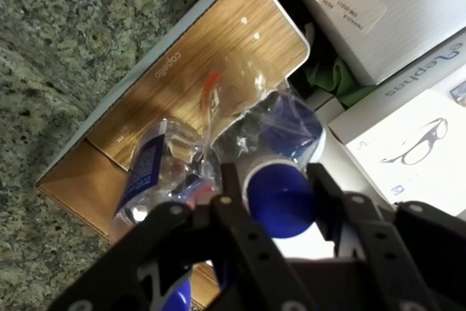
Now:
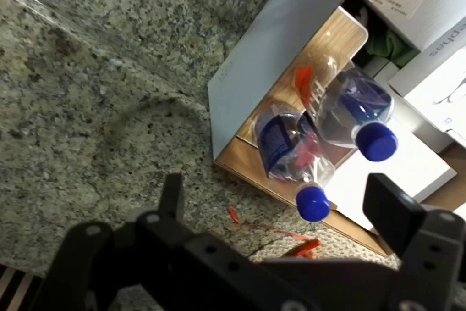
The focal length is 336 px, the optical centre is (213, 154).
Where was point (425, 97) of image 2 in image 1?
[374, 150]
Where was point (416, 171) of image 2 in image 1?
hidden
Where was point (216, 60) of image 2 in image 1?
[125, 64]
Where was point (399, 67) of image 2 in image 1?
[345, 107]
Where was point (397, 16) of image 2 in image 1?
[350, 29]
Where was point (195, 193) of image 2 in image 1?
[56, 235]
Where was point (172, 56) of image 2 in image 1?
[65, 45]
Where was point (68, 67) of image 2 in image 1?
out of view
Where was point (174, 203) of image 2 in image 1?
on the gripper
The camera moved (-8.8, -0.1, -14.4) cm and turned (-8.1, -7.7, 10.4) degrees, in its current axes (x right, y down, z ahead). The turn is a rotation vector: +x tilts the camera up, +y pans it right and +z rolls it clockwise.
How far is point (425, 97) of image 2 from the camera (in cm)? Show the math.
Same point in image 1: (374, 150)
Lens distortion: small
Without the rotation = (374, 150) rotated by (8.1, 7.7, -10.4) degrees = (429, 64)
Parallax in y = 64 - 97 = -33 px
Pixels from centre = 64 - 154 = -90 px
Depth = (focal length * move down - pixels from centre * move ahead) / parallax = (336 * (-0.1) - (-90) * (-14.4)) / (-33) = (-33.6 - 1296) / (-33) = -1329.6 / (-33) = 40.3 cm
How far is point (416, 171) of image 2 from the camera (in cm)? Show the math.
Same point in image 1: hidden, so can't triangulate
Depth ≈ 47.2 cm
